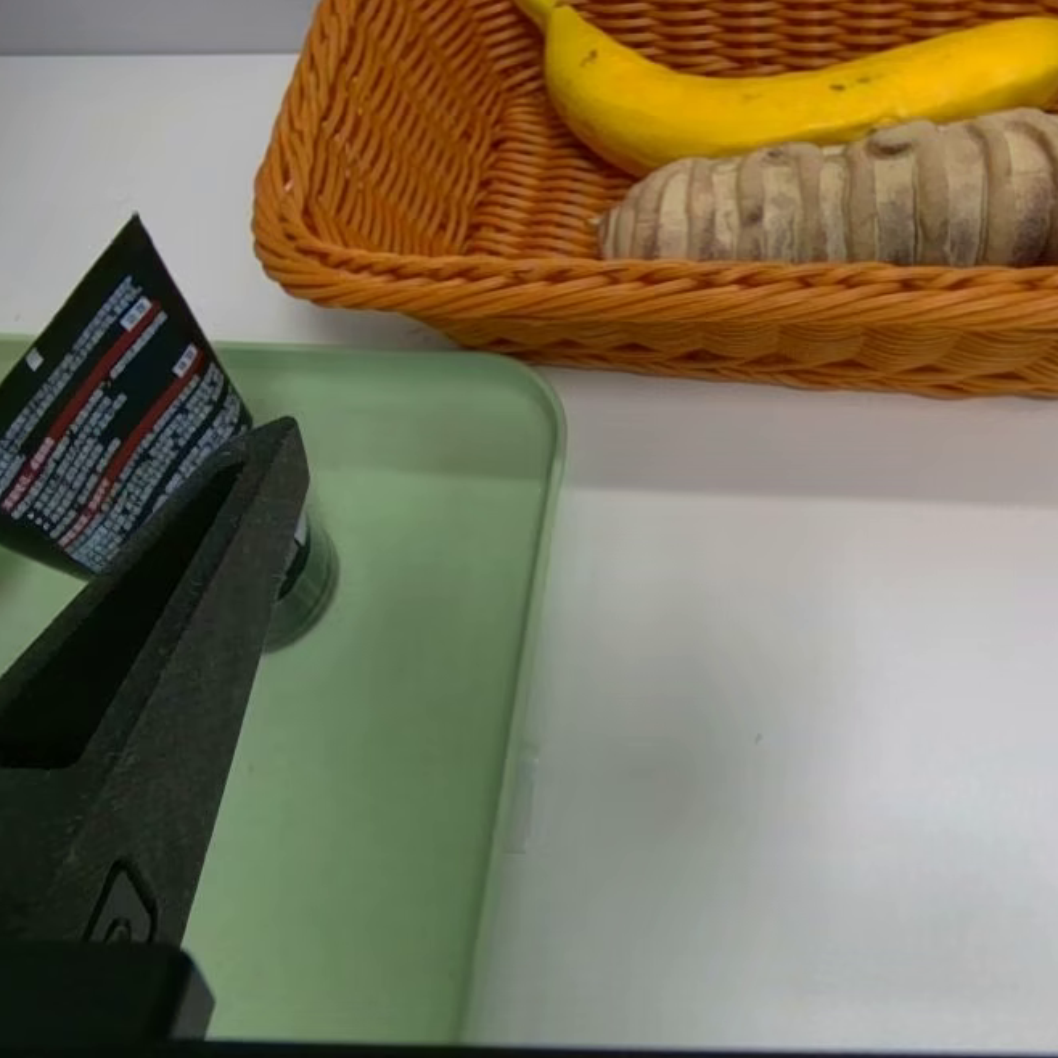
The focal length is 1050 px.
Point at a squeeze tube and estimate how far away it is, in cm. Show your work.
Location: (98, 414)
Opposite edges: (8, 547), (194, 317)
Apparent size = sqrt((194 - 8)^2 + (547 - 317)^2) = 296 px
Actual size: about 6.8 cm
Depth = focal length * actual size / apparent size = 1050 * 6.8 / 296 = 24.1 cm
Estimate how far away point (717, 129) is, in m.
0.345
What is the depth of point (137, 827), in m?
0.075
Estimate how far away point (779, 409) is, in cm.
35.4
